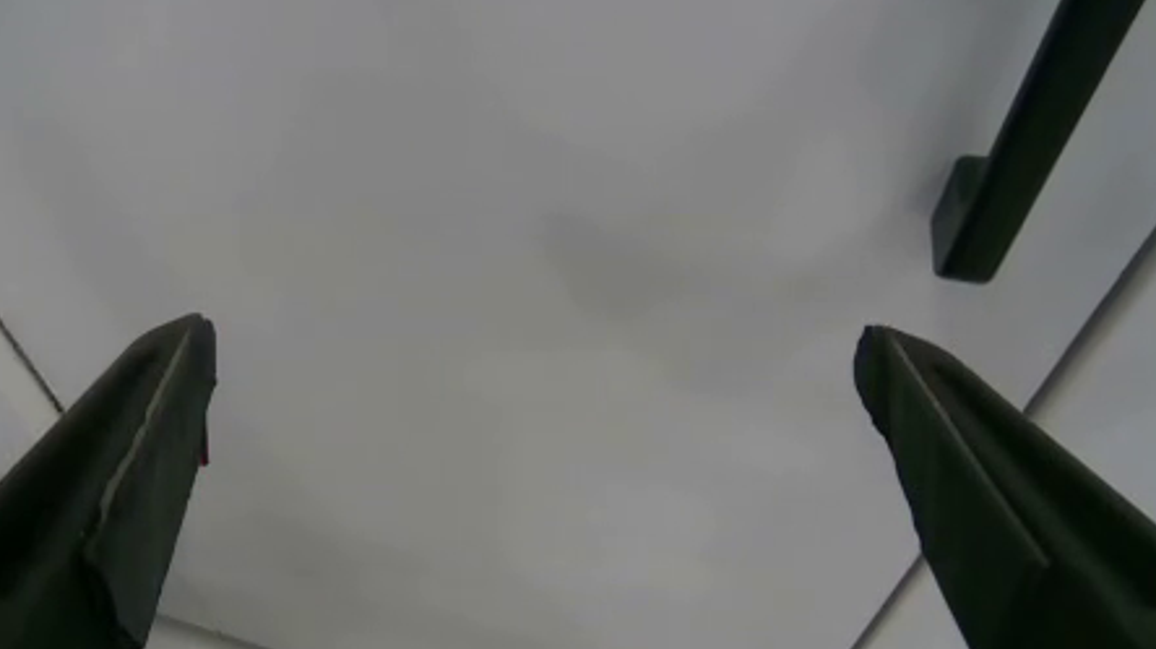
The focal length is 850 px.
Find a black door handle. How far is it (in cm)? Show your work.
Pixel: (1058, 82)
Edges: (1028, 67), (1090, 101)
Size in pixels = sqrt((1090 - 1028)^2 + (101 - 67)^2) = 71 px
Physical size: about 1.3 cm
Depth = focal length * physical size / size in pixels = 850 * 1.3 / 71 = 15.6 cm
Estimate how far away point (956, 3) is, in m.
0.17
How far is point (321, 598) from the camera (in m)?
0.51
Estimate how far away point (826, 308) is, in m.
0.24
